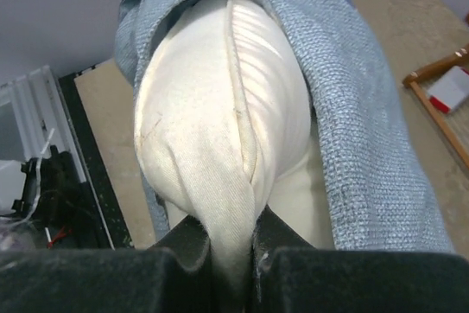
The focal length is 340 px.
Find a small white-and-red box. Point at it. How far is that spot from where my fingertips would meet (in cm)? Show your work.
Where the fingertips would meet: pixel (232, 187), depth ~ 15.0 cm
Small white-and-red box: pixel (457, 84), depth ~ 55.5 cm
Forward = object depth - fingertip depth = 55.5 - 15.0 = 40.5 cm
Right of the fingertips ~ 36.9 cm
Down from the fingertips ~ -12.7 cm
Straight-line distance = sqrt(forward**2 + right**2 + down**2) = sqrt(40.5**2 + 36.9**2 + (-12.7)**2) = 56.2 cm
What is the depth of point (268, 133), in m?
0.105
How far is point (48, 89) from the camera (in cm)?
65.8
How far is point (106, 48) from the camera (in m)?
0.686
